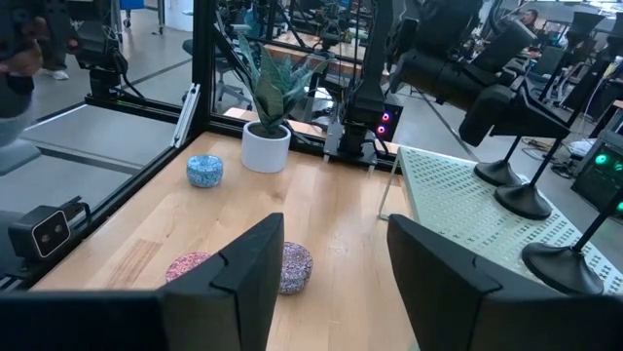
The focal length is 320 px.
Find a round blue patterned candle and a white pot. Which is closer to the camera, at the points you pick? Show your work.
Round blue patterned candle: at (204, 167), depth ≈ 53.7 cm
White pot: at (265, 151), depth ≈ 60.9 cm
Depths: 53.7 < 60.9
Closer to the camera: round blue patterned candle
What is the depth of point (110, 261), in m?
0.385
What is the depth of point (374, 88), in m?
0.673
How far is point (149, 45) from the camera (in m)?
4.509
